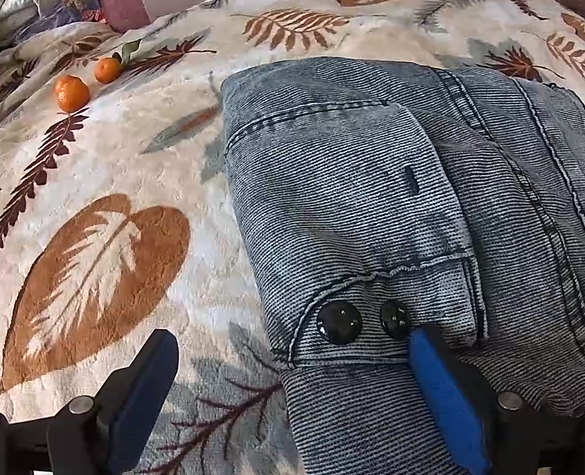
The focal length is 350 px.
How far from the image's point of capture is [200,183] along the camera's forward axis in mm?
215

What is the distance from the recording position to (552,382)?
8.8cm

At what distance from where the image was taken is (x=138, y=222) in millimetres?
201

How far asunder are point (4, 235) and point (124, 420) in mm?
251

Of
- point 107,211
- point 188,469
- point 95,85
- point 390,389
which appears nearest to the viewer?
point 390,389

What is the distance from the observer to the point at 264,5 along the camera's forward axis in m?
0.419

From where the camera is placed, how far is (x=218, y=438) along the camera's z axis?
0.124 metres

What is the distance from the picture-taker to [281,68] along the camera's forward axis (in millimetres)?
179

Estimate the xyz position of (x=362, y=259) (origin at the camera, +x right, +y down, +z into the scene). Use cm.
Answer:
(2.4, 0.7, 11.6)

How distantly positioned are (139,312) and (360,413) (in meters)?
0.120

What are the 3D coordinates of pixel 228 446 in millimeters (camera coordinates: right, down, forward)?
(-26, 85, 123)

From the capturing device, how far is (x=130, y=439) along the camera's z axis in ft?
0.216

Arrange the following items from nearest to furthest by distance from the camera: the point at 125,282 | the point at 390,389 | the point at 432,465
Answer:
the point at 432,465 → the point at 390,389 → the point at 125,282

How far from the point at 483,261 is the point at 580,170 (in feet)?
0.295

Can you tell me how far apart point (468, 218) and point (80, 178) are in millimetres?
269

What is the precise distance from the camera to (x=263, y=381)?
0.447 ft

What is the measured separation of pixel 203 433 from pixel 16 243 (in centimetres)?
20.8

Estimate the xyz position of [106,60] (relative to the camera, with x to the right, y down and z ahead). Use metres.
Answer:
(-0.221, -0.212, 0.336)

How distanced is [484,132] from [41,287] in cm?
26.6

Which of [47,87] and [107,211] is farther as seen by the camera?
[47,87]

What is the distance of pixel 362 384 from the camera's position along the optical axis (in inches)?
3.87

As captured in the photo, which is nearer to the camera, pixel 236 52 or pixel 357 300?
pixel 357 300

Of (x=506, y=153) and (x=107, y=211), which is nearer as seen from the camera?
(x=506, y=153)
